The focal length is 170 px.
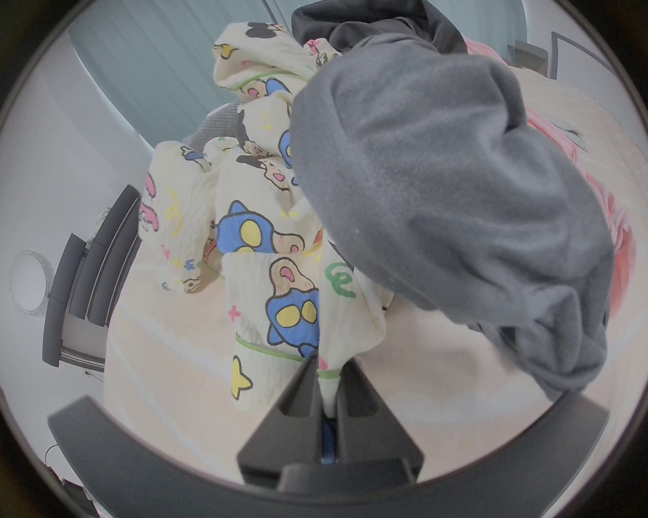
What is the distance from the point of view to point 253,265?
8.6 cm

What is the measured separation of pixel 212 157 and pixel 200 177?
7.7 cm

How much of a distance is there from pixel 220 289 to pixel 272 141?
11.2 centimetres

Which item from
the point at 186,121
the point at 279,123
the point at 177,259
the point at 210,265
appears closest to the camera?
the point at 279,123

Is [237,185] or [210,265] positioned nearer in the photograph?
[237,185]

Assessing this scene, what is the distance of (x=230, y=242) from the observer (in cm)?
8.6

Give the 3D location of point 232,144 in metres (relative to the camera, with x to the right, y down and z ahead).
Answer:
(-0.087, -0.109, 0.136)

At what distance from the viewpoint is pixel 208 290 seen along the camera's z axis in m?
0.128

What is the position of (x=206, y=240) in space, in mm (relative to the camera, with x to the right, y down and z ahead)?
(-81, -13, 107)

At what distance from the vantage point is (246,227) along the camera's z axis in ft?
0.283

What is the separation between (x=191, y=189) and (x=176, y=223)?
0.025m

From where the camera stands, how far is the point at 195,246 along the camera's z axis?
10.3 centimetres

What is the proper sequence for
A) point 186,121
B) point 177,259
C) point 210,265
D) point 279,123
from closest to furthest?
point 279,123, point 177,259, point 210,265, point 186,121

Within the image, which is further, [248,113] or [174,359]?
[174,359]

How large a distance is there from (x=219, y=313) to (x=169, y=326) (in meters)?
0.077

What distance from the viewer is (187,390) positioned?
91 millimetres

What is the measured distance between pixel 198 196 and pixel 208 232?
0.085ft

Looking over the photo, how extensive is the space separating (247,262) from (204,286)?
3.26 inches

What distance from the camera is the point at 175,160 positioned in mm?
79

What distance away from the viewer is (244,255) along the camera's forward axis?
86 millimetres

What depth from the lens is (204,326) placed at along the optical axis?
0.369ft

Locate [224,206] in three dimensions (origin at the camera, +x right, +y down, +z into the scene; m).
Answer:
(-0.055, -0.029, 0.086)

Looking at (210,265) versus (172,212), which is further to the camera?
(210,265)
